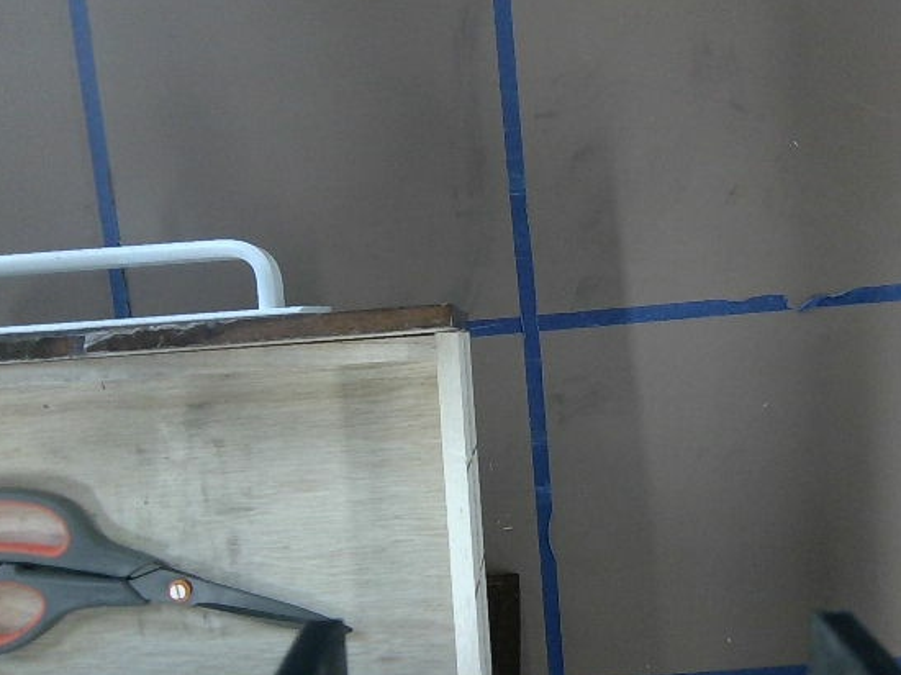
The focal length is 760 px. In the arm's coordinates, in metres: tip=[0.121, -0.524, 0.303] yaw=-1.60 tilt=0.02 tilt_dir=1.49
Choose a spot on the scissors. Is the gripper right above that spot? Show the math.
Scissors: pixel (56, 566)
Spot straight below the gripper: (549, 401)
Error right in the image: about -0.230 m
Error up in the image: about -0.054 m
Image right, in the arm's axes = (cos(yaw), sin(yaw)) = (cos(-1.60), sin(-1.60)) = (-0.029, -1.000)
Image up, in the arm's axes = (-sin(yaw), cos(yaw)) = (1.000, -0.029)
Move = error right * image right + error up * image up = -0.230 * (-0.029, -1.000) + (-0.054) * (1.000, -0.029) = (-0.047, 0.232) m
Goal = tip + move = (0.121, -0.524) + (-0.047, 0.232) = (0.074, -0.292) m
Length of the move = sqrt((-0.047)^2 + 0.232^2) = 0.237 m
Lined up (within 0.02 m)? 0.237 >= 0.02, so no
